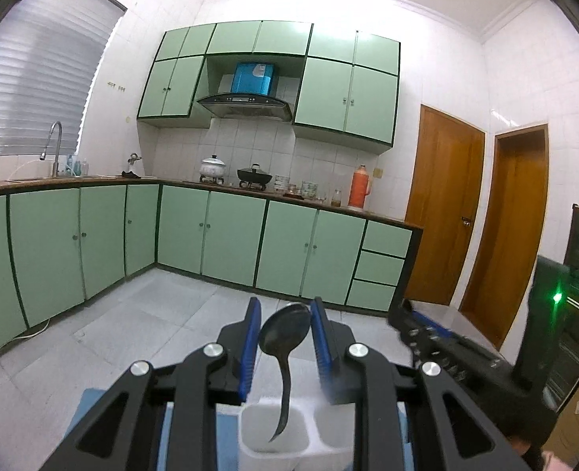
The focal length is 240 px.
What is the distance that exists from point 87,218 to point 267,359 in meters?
1.333

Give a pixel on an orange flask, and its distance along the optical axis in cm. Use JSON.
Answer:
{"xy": [359, 186], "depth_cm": 174.1}

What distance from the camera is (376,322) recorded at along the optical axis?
1.768 meters

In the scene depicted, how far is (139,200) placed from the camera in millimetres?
1608

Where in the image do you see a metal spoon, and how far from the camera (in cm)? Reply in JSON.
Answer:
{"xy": [286, 330], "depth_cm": 11.0}

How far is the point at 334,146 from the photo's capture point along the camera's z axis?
85.83 inches

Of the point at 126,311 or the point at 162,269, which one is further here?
the point at 162,269

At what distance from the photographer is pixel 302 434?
196mm

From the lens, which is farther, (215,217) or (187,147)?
(187,147)

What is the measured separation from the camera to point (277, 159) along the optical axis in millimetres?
2258

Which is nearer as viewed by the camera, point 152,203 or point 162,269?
point 152,203

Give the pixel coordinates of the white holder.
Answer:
(268, 467)

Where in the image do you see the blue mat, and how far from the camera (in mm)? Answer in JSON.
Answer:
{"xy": [227, 441], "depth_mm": 256}

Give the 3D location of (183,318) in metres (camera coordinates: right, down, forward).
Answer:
(-0.660, 0.515, 1.351)

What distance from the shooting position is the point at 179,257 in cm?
195.3

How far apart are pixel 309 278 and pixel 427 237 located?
1.368m

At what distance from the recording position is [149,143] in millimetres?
2187

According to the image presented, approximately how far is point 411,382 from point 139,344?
134.9cm

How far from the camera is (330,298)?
1.863 meters

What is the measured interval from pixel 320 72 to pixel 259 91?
0.564 metres

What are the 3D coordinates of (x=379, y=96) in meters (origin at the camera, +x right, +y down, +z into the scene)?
(0.718, -1.120, 1.624)
